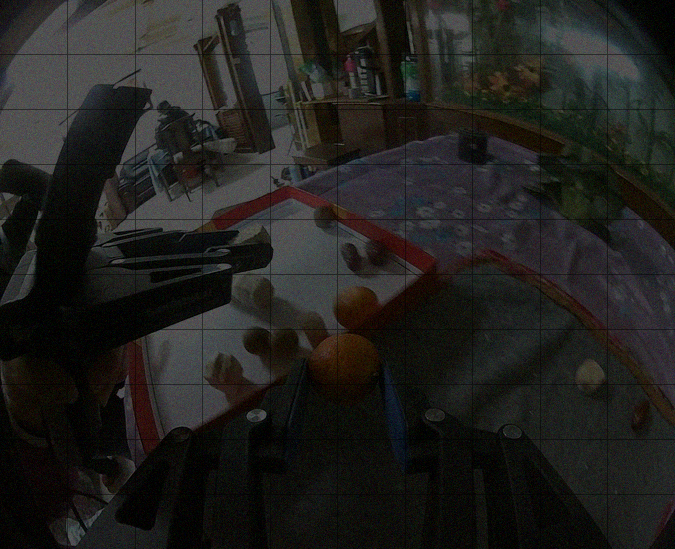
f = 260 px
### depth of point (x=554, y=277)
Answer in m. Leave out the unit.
0.199

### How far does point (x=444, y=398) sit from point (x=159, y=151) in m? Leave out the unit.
3.685

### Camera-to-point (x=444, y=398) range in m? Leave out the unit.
0.153

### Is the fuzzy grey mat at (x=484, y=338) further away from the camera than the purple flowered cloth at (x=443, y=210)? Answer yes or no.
No.

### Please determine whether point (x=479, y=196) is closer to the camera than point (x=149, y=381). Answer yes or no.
No.

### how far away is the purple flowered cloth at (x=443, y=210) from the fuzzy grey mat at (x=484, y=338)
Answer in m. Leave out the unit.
0.189

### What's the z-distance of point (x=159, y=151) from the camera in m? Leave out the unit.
2.267

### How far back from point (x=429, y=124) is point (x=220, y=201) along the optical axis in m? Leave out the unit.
1.084

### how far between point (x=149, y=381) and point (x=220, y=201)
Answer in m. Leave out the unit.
2.516

